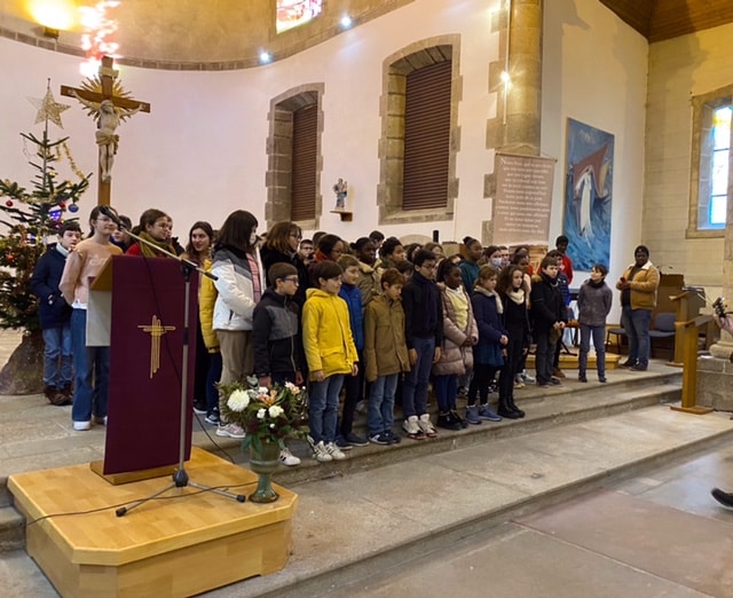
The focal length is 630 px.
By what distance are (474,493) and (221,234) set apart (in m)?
2.23

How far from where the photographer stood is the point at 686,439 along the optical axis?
215 inches

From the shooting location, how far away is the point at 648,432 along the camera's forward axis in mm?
5688

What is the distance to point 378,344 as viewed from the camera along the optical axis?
4312 millimetres

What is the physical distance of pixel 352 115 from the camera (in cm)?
1094

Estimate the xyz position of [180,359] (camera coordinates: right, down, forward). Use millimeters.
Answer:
(-889, 287, 2998)

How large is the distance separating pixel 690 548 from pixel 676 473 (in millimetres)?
1520

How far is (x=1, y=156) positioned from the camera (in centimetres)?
1061

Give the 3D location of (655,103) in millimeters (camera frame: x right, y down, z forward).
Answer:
(4964, -3352, 10773)

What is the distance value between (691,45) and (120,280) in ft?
35.6

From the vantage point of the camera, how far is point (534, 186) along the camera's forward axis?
783cm

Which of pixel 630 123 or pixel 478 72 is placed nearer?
pixel 478 72

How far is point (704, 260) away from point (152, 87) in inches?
415

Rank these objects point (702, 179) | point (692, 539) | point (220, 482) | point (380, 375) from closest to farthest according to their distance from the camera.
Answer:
point (220, 482) → point (692, 539) → point (380, 375) → point (702, 179)

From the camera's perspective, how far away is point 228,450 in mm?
3850

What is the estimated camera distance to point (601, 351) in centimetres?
708

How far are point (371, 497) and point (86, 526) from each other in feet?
5.60

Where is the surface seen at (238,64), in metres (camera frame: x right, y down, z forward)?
(-2.62, -4.81, 12.89)

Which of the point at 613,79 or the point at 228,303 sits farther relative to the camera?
the point at 613,79

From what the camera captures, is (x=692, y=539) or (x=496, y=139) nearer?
(x=692, y=539)

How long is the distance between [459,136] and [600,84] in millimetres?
2567

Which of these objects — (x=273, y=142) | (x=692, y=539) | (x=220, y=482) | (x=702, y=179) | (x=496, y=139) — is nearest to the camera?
(x=220, y=482)

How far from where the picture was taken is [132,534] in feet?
7.74
